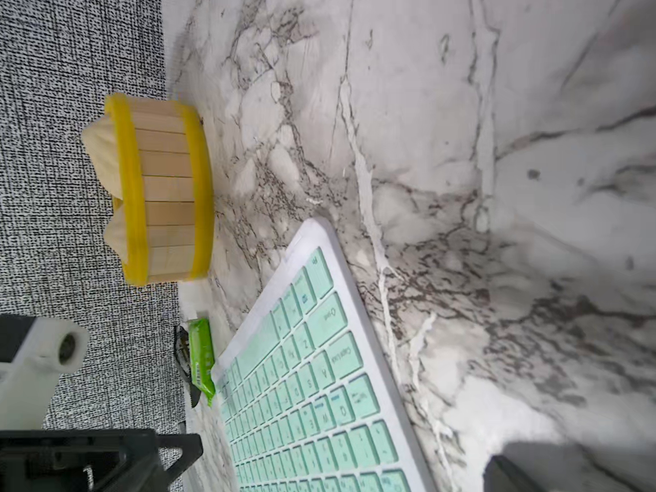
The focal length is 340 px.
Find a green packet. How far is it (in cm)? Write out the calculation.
Position in the image: (200, 340)
Edge pixels: (199, 318), (204, 395)
Span in pixels = √((204 - 199)² + (395 - 318)²) = 77 px
Actual span ≈ 6.8 cm
Depth = focal length × actual span / span in pixels = 340 × 6.8 / 77 = 30.0 cm
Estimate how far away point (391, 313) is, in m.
0.109
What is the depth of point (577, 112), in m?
0.062
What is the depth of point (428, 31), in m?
0.085
